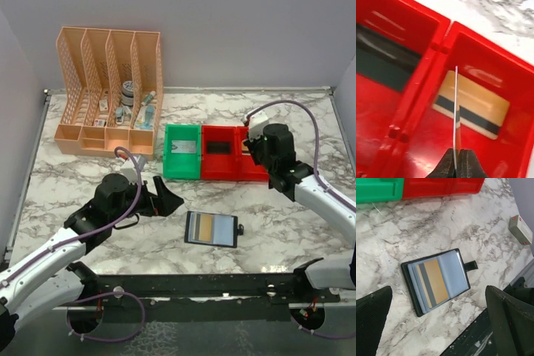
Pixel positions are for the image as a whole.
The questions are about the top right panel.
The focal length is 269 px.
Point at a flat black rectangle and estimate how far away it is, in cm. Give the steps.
Pixel: (375, 54)
Edges: (367, 77), (387, 38)
Span in pixels = √((387 − 367)² + (77 − 38)²) = 44 px
Physical span ≈ 5.1 cm
Depth = focal length × physical span ÷ span in pixels = 269 × 5.1 ÷ 44 = 31.2 cm
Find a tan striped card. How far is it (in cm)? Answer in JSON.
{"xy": [470, 106], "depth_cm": 32.5}
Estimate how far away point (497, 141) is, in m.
0.323
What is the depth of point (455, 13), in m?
0.349
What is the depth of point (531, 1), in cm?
39.5
